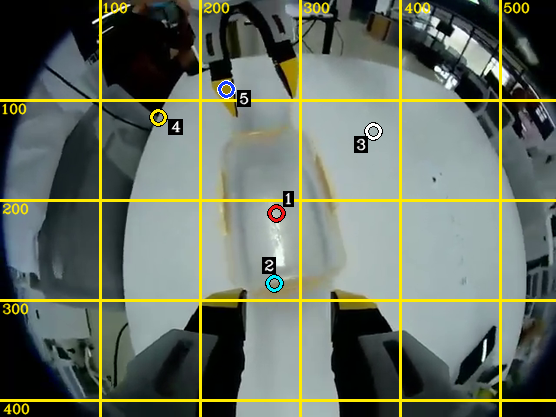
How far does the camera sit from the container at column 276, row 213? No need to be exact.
About 246 mm.

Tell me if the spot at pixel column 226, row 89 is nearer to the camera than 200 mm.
Yes

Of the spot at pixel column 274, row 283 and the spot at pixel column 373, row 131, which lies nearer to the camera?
The spot at pixel column 274, row 283, I think.

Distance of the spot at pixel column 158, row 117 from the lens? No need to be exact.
Depth: 332 mm.

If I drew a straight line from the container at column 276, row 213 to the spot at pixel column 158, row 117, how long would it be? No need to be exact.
I get 392 mm.

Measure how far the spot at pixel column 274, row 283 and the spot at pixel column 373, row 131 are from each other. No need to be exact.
Approximately 314 mm.

